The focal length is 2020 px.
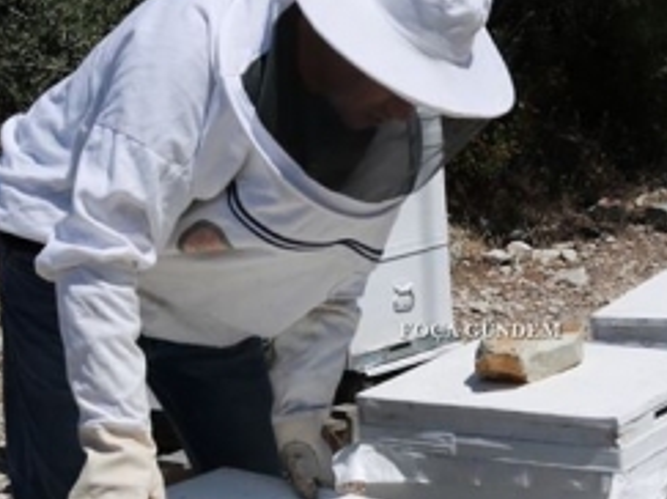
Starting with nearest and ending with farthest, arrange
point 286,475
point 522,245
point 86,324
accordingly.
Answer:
1. point 86,324
2. point 286,475
3. point 522,245

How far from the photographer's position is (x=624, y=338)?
4.40m

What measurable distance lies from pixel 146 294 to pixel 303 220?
36 centimetres

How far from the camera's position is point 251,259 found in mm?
3129

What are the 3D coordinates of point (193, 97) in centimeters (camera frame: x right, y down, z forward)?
(-20, -22, 296)

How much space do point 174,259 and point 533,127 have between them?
6.04 meters

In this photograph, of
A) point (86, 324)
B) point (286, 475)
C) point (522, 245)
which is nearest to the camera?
point (86, 324)

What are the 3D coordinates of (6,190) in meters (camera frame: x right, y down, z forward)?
(-0.52, -0.09, 3.30)

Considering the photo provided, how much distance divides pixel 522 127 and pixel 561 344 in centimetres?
510

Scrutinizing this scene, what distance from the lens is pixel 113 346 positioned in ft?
9.55

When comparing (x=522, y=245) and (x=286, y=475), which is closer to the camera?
(x=286, y=475)

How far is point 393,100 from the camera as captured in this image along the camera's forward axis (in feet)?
9.62

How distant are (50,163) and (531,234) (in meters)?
5.34

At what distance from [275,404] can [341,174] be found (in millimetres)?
600

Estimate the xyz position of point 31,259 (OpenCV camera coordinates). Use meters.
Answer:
(-0.48, 0.02, 3.29)

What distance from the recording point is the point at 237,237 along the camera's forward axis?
305 cm

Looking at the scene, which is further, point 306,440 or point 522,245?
point 522,245

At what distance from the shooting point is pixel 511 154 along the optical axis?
870 cm

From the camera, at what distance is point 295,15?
2965mm

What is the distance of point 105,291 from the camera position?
291 cm

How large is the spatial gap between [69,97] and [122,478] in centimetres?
68

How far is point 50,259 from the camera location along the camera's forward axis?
9.61 feet
